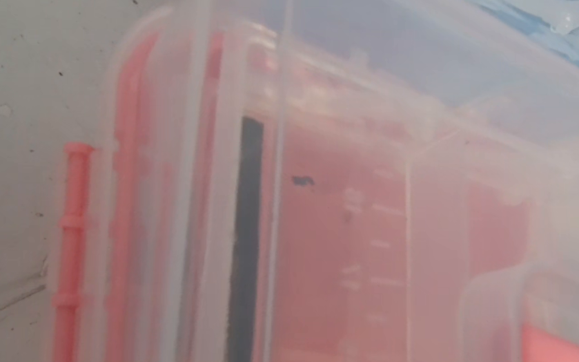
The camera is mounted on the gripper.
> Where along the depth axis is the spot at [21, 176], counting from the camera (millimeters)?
156 millimeters.
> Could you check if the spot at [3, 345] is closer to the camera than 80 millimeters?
Nope.
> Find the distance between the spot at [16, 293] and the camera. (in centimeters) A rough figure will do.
15 centimeters.
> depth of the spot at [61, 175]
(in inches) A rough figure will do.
6 inches.
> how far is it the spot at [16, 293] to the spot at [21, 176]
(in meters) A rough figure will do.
0.03 meters.
